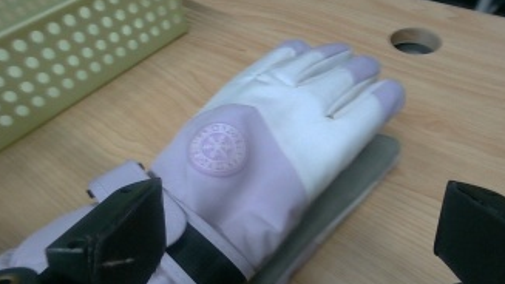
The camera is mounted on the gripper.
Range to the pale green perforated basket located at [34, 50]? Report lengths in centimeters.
27.1
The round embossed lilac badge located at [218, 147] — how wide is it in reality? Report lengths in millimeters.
27
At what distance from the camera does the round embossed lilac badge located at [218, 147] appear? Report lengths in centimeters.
16.4
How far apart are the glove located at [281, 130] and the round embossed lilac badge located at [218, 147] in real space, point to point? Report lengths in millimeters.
36
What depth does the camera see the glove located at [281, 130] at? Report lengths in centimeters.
17.9
